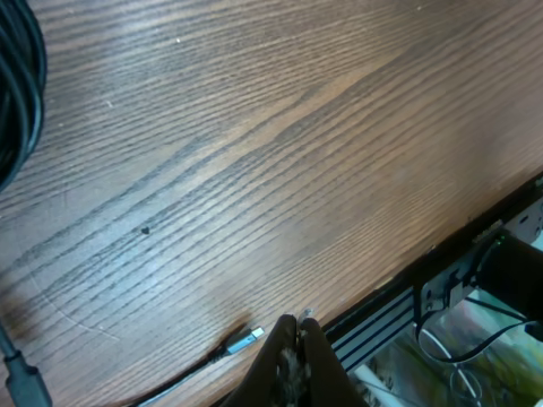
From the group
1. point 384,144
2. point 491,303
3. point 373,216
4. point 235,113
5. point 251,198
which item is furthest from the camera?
point 491,303

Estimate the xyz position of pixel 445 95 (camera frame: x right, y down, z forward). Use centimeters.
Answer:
(13.6, -8.5, 27.7)

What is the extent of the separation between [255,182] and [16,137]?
0.390 ft

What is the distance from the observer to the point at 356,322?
31.9 cm

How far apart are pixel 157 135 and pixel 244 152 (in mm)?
49

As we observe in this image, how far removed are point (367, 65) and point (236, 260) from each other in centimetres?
15.2

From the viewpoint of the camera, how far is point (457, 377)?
1.258 m

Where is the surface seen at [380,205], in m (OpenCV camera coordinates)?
(0.090, 0.001, 0.295)

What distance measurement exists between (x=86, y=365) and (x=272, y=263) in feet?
0.419

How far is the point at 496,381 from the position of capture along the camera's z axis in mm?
1271

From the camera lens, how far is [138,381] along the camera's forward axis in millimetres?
249

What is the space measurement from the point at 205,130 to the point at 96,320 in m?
0.124

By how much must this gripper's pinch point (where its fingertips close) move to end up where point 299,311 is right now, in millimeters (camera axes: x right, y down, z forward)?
(16, 55, 205)

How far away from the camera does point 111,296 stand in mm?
214

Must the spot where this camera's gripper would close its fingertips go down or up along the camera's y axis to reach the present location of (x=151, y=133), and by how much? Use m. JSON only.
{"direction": "up", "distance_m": 0.068}

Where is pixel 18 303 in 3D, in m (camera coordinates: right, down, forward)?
(-0.125, 0.050, 0.191)

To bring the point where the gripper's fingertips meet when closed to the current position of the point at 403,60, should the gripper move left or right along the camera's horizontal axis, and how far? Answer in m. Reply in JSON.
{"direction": "right", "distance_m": 0.083}

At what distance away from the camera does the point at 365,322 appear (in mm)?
321

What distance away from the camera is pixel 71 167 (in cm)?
17.7

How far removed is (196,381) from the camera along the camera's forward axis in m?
0.275

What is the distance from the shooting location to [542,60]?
322 millimetres

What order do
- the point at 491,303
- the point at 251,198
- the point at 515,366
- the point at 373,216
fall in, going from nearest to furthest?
the point at 251,198 < the point at 373,216 < the point at 491,303 < the point at 515,366

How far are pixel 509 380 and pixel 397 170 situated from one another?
147.2 cm

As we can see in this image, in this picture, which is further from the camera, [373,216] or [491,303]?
[491,303]

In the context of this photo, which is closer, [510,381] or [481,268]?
[481,268]

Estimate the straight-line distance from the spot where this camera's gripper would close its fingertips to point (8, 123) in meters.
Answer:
0.136
